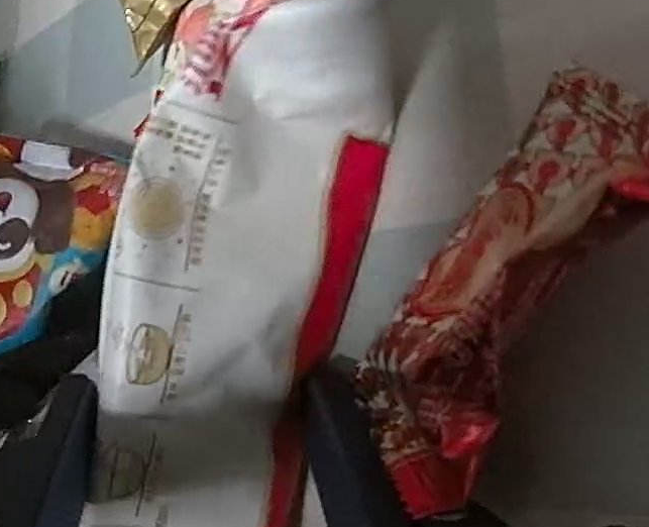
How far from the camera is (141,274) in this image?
10.1 cm

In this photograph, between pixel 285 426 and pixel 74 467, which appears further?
pixel 285 426

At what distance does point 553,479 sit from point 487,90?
66 mm

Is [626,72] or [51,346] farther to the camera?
[51,346]

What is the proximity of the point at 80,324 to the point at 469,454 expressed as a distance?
0.096 metres

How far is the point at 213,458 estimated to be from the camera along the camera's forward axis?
112 mm

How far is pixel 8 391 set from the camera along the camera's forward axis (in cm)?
12.7

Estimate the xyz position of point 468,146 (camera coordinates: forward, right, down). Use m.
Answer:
(0.105, 0.026, -0.020)

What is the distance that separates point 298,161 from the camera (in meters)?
0.108

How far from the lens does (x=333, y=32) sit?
0.336ft

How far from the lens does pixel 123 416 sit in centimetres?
10.4

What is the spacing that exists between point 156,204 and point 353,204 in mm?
35

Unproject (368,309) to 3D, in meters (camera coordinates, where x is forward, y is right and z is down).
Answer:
(0.116, 0.008, 0.009)

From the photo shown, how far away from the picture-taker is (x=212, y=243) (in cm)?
10.5

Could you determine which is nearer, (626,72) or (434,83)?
(626,72)

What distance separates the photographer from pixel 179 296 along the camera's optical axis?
0.104 meters

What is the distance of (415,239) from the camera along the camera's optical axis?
111 millimetres

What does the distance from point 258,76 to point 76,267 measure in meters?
0.066

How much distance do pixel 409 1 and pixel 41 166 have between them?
9.8 cm

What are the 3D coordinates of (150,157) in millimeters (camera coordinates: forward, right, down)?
(102, -30, -18)

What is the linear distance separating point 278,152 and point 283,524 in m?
0.075
